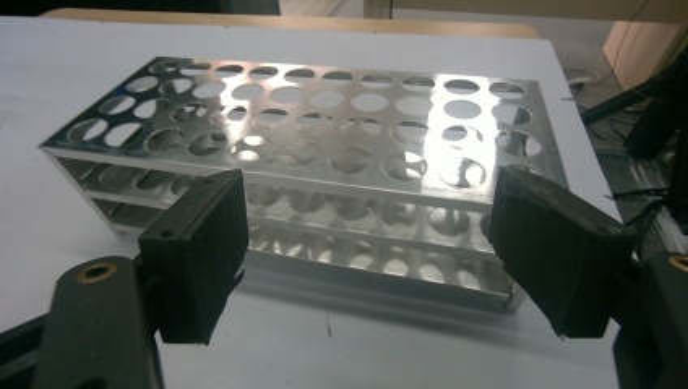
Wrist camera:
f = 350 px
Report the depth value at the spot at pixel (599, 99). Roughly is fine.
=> 1563 millimeters
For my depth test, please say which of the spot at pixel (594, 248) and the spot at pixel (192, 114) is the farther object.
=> the spot at pixel (192, 114)
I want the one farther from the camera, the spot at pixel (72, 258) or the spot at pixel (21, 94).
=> the spot at pixel (21, 94)
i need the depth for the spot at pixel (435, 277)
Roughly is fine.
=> 173 millimeters
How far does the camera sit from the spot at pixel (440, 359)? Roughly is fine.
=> 169 millimeters
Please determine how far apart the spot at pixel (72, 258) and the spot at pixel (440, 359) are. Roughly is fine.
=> 223 millimeters
